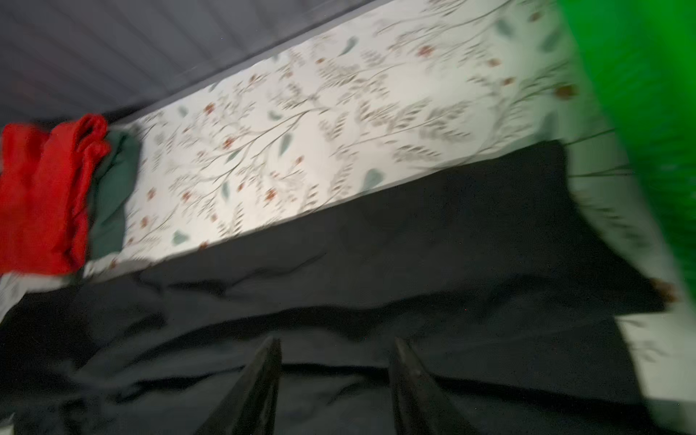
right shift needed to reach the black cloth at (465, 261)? yes
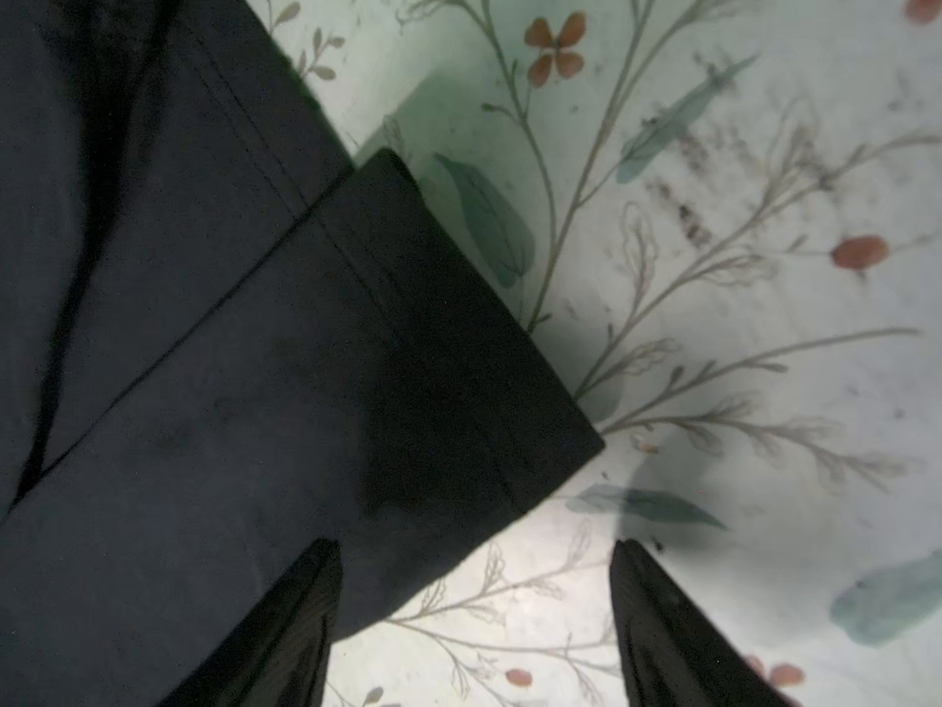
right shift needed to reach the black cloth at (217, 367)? no
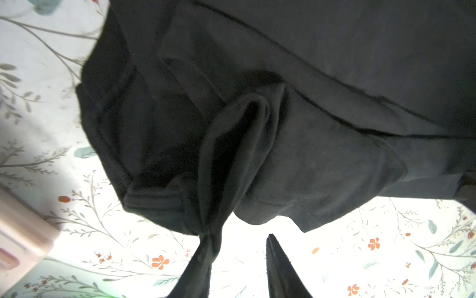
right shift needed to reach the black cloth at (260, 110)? yes
